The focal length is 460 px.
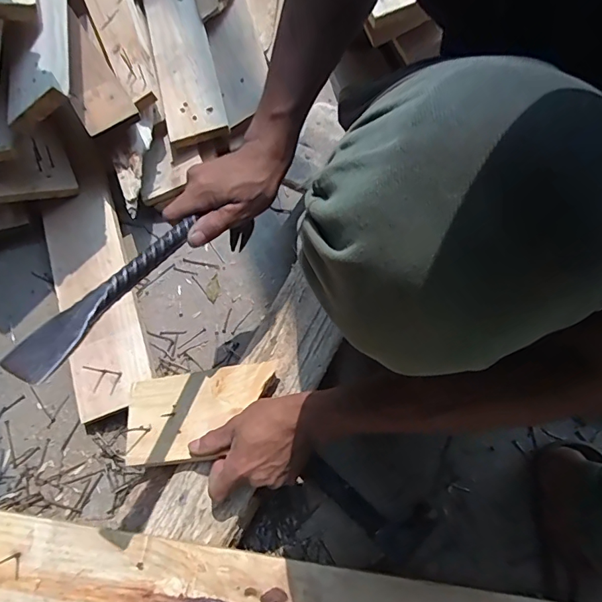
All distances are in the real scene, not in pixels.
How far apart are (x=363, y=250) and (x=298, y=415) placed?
303 millimetres

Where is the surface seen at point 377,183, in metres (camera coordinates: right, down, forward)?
(0.025, -0.038, 0.155)

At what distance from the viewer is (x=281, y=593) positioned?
17.29 inches

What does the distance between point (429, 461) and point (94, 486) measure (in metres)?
0.441

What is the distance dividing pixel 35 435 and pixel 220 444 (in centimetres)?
30.6

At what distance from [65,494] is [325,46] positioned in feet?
1.948

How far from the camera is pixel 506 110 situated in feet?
0.470

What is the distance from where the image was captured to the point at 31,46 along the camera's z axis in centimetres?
55.4

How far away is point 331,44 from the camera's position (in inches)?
16.84

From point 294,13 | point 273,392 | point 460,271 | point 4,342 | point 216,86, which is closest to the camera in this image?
point 460,271

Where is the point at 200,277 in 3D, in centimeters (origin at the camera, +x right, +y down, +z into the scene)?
(-15.3, -3.5, 67.8)

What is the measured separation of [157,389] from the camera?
0.521 metres

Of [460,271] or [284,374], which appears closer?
[460,271]

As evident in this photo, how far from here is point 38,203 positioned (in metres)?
0.650

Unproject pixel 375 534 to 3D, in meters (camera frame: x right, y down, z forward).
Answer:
(0.089, 0.282, 0.546)

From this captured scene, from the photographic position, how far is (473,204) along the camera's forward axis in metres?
0.145

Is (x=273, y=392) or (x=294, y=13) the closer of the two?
(x=294, y=13)

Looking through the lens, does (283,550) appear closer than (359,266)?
No

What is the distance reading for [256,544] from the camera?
547 millimetres

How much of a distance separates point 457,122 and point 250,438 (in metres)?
0.360

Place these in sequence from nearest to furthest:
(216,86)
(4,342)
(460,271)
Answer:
(460,271)
(4,342)
(216,86)

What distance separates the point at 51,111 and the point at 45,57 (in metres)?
0.067

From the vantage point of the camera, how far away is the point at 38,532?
0.451 metres
